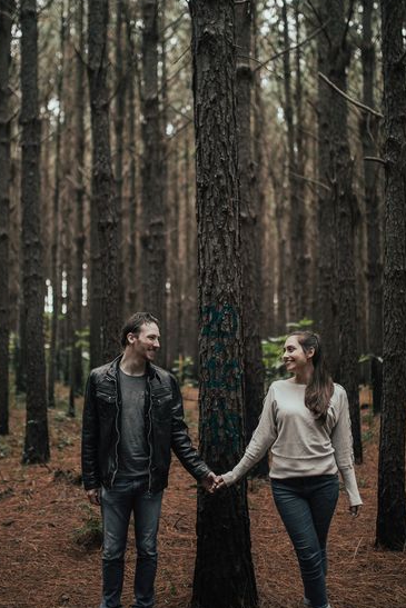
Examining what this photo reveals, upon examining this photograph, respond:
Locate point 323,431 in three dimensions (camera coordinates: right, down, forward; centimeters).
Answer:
(70, 75, 355)

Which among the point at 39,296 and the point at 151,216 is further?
the point at 151,216

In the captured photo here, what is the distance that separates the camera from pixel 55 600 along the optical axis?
4325 mm

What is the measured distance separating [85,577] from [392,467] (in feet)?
8.74

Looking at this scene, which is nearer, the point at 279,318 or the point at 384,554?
the point at 384,554

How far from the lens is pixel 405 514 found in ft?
17.2

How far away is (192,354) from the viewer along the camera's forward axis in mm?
29819

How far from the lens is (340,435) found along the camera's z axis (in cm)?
363

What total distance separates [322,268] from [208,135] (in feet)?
26.3

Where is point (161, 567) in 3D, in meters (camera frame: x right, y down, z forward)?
(-0.32, 2.08, 4.86)

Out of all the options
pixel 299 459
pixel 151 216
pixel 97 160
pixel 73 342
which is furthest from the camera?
pixel 73 342

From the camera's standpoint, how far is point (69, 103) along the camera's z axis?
1695 cm

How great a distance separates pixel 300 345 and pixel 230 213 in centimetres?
103

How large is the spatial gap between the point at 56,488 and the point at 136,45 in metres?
11.8

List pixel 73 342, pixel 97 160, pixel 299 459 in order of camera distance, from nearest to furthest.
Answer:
pixel 299 459, pixel 97 160, pixel 73 342

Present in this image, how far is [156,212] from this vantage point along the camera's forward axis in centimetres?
1040

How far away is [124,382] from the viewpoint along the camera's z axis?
3.77 m

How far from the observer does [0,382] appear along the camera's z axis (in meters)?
10.2

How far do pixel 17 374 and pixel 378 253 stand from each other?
34.1 feet

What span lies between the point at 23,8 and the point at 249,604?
8293 millimetres

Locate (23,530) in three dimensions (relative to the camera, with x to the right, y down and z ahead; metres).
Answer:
(-1.73, 2.18, 5.94)

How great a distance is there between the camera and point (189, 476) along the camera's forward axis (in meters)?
8.08

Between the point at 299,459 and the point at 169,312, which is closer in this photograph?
the point at 299,459
